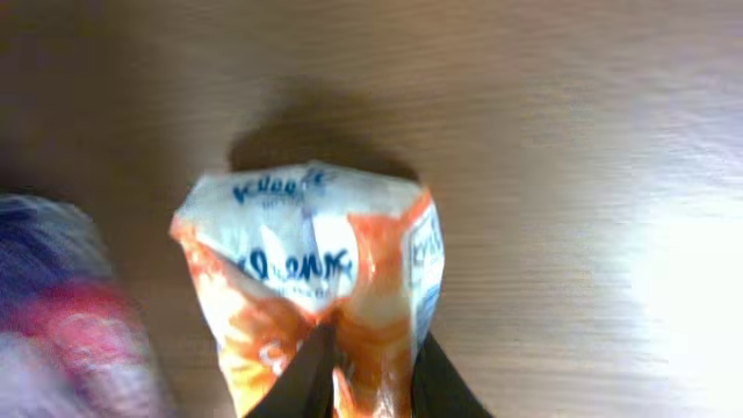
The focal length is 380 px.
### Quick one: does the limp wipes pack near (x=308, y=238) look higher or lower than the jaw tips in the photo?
higher

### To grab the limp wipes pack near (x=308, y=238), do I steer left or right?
left

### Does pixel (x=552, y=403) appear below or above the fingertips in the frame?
below

